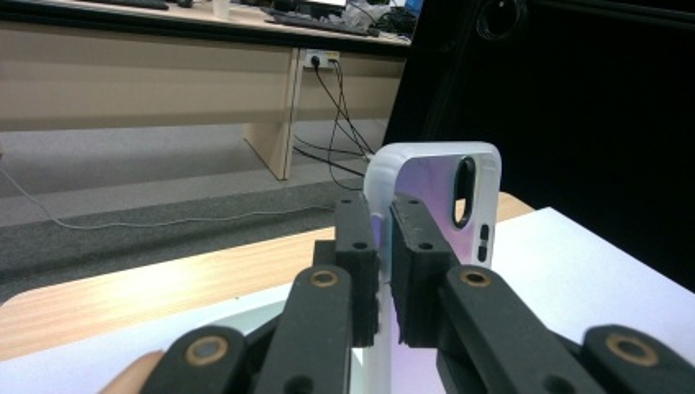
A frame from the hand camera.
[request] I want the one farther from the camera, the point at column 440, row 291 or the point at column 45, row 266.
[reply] the point at column 45, row 266
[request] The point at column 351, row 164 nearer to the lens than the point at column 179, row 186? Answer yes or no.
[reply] no
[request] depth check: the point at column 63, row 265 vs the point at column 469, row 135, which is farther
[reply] the point at column 469, row 135
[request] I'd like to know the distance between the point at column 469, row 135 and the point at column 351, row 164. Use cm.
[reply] 85 centimetres
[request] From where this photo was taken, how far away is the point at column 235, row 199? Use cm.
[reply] 165 centimetres
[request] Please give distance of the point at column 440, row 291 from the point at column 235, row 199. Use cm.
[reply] 166 centimetres
